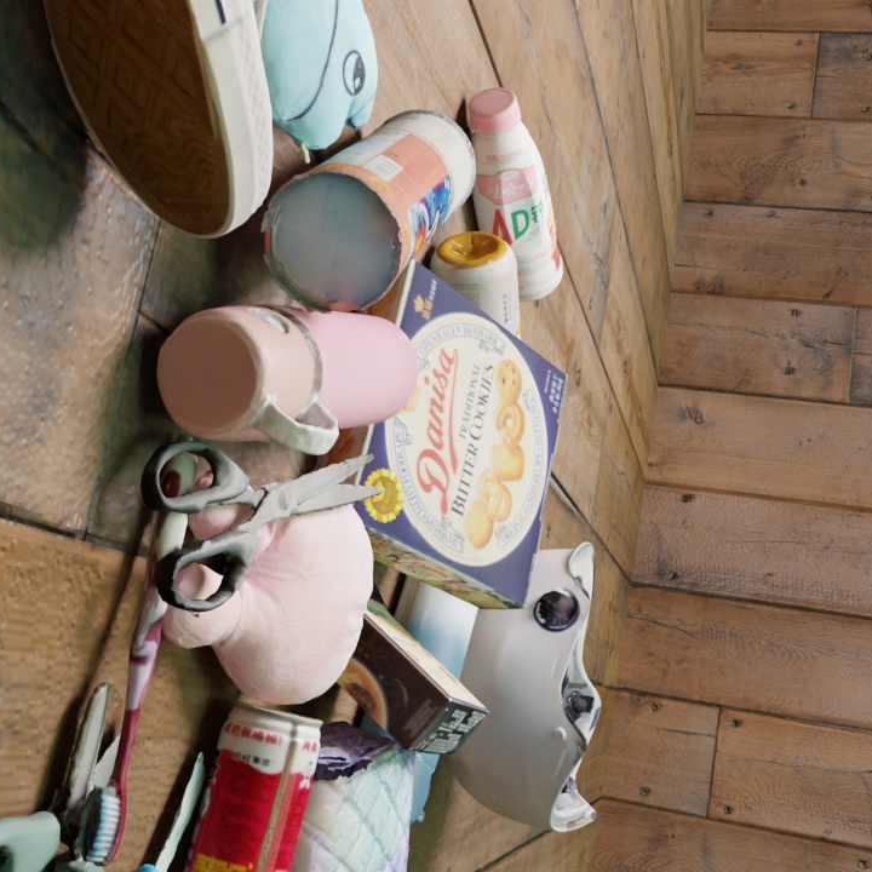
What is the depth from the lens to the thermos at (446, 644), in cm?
84.2
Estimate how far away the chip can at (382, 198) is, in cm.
60.9
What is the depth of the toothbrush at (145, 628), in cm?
47.6
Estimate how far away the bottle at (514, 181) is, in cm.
96.1
